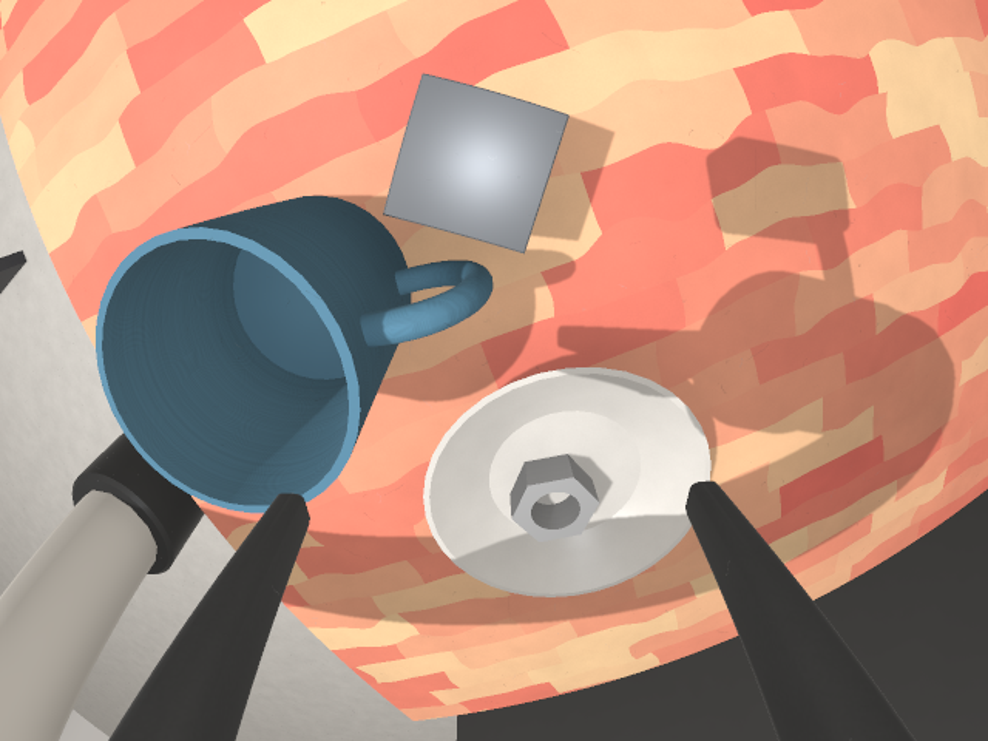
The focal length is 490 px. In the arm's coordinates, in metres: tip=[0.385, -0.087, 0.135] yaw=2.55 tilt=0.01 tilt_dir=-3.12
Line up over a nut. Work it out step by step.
Nut: pixel (559, 513)
Going straight down, the gripper lands at: (489, 309)
Error right in the picture ≈ 0.033 m
Error up in the picture ≈ -0.108 m
Picture right, in the arm's axes = (cos(yaw), sin(yaw)) = (cos(2.55), sin(2.55)) = (-0.830, 0.558)
Picture up, in the arm's axes = (-sin(yaw), cos(yaw)) = (-0.558, -0.830)
Move = error right * picture right + error up * picture up = 0.033 * (-0.830, 0.558) + (-0.108) * (-0.558, -0.830) = (0.033, 0.108) m
Target = tip + move = (0.385, -0.087) + (0.033, 0.108) = (0.418, 0.021) m
Length of the move = sqrt(0.033^2 + 0.108^2) = 0.113 m
Lined up to begin with (within 0.02 m)? 0.113 >= 0.02, so no
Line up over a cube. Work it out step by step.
Cube: pixel (474, 162)
Going straight down, the gripper lands at: (489, 309)
Error right in the picture ≈ -0.003 m
Error up in the picture ≈ 0.064 m
Picture right, in the arm's axes = (cos(yaw), sin(yaw)) = (cos(2.55), sin(2.55)) = (-0.830, 0.558)
Picture up, in the arm's axes = (-sin(yaw), cos(yaw)) = (-0.558, -0.830)
Move = error right * picture right + error up * picture up = -0.003 * (-0.830, 0.558) + 0.064 * (-0.558, -0.830) = (-0.033, -0.055) m
Target = tip + move = (0.385, -0.087) + (-0.033, -0.055) = (0.352, -0.142) m
Length of the move = sqrt((-0.033)^2 + (-0.055)^2) = 0.064 m
Lined up to begin with (within 0.02 m)? 0.064 >= 0.02, so no
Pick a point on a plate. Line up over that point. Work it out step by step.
Plate: pixel (605, 440)
Going straight down, the gripper lands at: (489, 309)
Error right in the picture ≈ 0.056 m
Error up in the picture ≈ -0.069 m
Picture right, in the arm's axes = (cos(yaw), sin(yaw)) = (cos(2.55), sin(2.55)) = (-0.830, 0.558)
Picture up, in the arm's axes = (-sin(yaw), cos(yaw)) = (-0.558, -0.830)
Move = error right * picture right + error up * picture up = 0.056 * (-0.830, 0.558) + (-0.069) * (-0.558, -0.830) = (-0.008, 0.089) m
Target = tip + move = (0.385, -0.087) + (-0.008, 0.089) = (0.377, 0.002) m
Length of the move = sqrt((-0.008)^2 + 0.089^2) = 0.089 m
Lined up to begin with (within 0.02 m)? 0.089 >= 0.02, so no
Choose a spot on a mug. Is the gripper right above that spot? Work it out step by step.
Mug: pixel (258, 349)
Going straight down, the gripper lands at: (489, 309)
Error right in the picture ≈ -0.113 m
Error up in the picture ≈ -0.013 m
Picture right, in the arm's axes = (cos(yaw), sin(yaw)) = (cos(2.55), sin(2.55)) = (-0.830, 0.558)
Picture up, in the arm's axes = (-sin(yaw), cos(yaw)) = (-0.558, -0.830)
Move = error right * picture right + error up * picture up = -0.113 * (-0.830, 0.558) + (-0.013) * (-0.558, -0.830) = (0.101, -0.052) m
Target = tip + move = (0.385, -0.087) + (0.101, -0.052) = (0.486, -0.139) m
Length of the move = sqrt(0.101^2 + (-0.052)^2) = 0.114 m
Lined up (within 0.02 m)? 0.114 >= 0.02, so no
